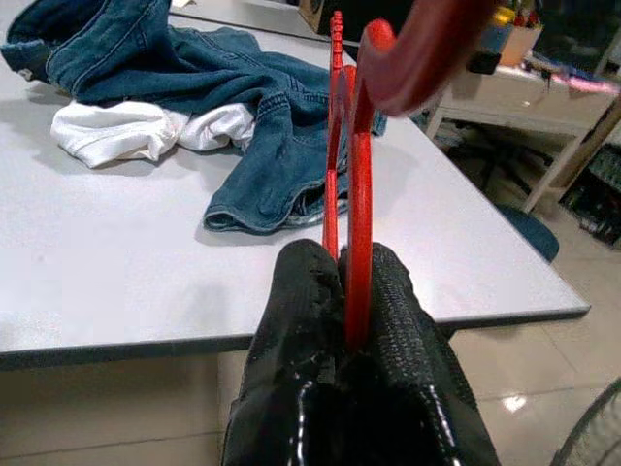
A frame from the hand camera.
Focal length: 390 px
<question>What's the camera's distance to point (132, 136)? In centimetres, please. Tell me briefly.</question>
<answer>Point (132, 136) lies at roughly 31.4 cm from the camera.</answer>
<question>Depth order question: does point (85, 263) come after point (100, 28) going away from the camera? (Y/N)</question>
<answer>N.</answer>
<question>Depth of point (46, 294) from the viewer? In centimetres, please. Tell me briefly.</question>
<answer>Point (46, 294) is at a depth of 21.0 cm.</answer>
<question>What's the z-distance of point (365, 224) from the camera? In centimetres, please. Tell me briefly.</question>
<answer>Looking through the camera, point (365, 224) is about 6.3 cm away.</answer>
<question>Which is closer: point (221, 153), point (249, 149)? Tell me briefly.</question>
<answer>Weighing point (221, 153) against point (249, 149) for camera distance, the nearer is point (249, 149).</answer>
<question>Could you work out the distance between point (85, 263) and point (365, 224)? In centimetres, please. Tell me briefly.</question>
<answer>Point (85, 263) and point (365, 224) sit about 22.2 cm from each other.</answer>
